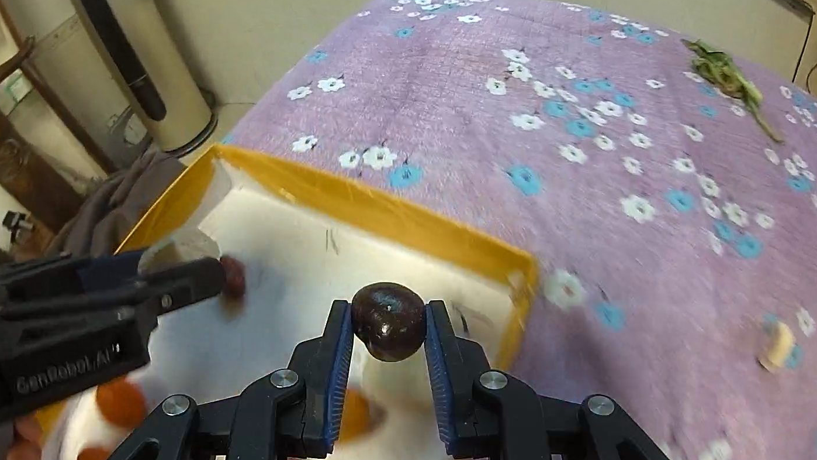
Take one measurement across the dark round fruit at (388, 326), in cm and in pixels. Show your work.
Physical size ≈ 2.7 cm
Endpoints: (388, 282), (388, 361)
Apparent size = 361 - 282 = 79 px
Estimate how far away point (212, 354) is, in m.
0.18
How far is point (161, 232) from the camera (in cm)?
21.8
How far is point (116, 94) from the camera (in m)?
1.39
